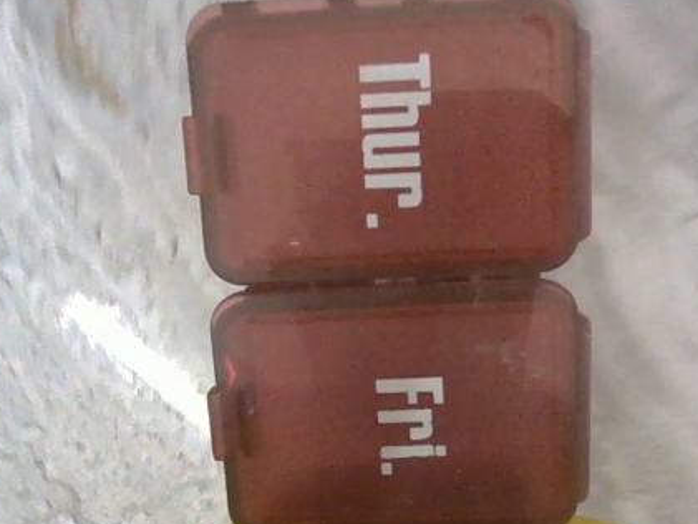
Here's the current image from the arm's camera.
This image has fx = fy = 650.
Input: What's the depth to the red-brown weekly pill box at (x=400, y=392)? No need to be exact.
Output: The range from the camera to the red-brown weekly pill box at (x=400, y=392) is 0.07 m.
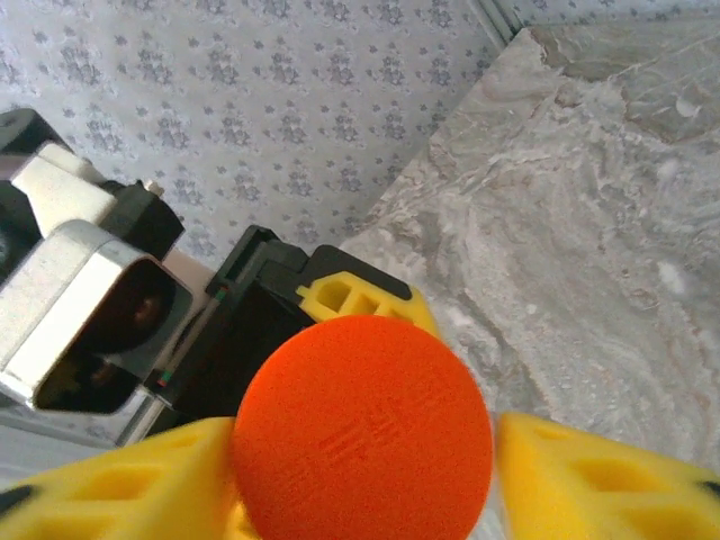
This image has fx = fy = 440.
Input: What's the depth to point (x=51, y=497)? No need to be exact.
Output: The range from the camera to point (x=51, y=497) is 0.06 m.
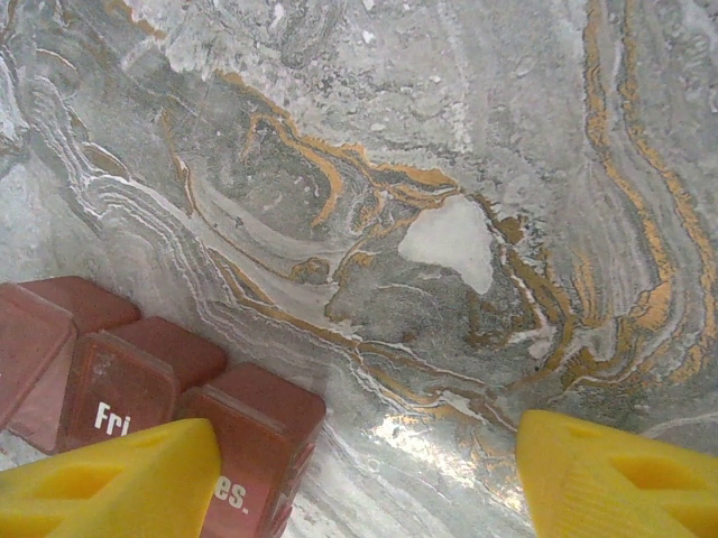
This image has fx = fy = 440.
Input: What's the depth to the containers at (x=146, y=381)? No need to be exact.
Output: The range from the camera to the containers at (x=146, y=381) is 0.10 m.
